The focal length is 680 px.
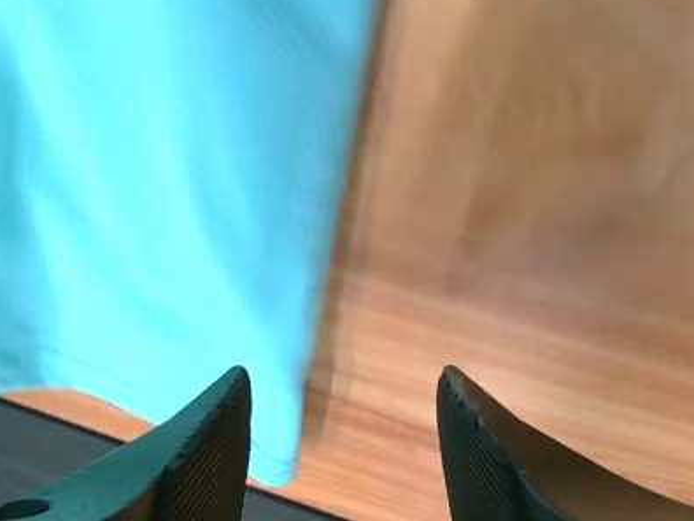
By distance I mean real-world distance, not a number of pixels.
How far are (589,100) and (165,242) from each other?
11.0 centimetres

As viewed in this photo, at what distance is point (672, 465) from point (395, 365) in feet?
0.266

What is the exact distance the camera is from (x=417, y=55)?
0.135 m

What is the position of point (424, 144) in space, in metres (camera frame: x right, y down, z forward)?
(0.017, -0.025, 0.146)

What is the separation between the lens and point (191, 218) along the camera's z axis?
17.2 cm

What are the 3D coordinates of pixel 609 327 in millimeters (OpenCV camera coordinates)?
(63, 16, 161)

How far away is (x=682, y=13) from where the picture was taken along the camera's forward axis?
11.7 cm

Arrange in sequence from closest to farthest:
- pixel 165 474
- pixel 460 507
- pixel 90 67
pixel 165 474 → pixel 460 507 → pixel 90 67

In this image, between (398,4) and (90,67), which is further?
(90,67)

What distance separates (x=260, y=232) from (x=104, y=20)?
0.057m

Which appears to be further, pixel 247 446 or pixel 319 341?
pixel 319 341

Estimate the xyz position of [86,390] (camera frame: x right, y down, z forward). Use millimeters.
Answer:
(-94, 47, 243)

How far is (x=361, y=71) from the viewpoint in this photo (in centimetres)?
13.8

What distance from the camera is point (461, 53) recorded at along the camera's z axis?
133mm

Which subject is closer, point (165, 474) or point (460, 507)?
point (165, 474)

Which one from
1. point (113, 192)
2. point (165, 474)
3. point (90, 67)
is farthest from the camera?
point (113, 192)

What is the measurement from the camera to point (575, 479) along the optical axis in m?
0.085

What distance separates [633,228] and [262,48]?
8.6 cm

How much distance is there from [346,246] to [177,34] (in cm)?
6.2

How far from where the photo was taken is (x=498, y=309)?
168 millimetres

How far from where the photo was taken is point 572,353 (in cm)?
16.9

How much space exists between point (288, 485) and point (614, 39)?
18.7 cm

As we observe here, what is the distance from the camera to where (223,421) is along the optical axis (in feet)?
0.380
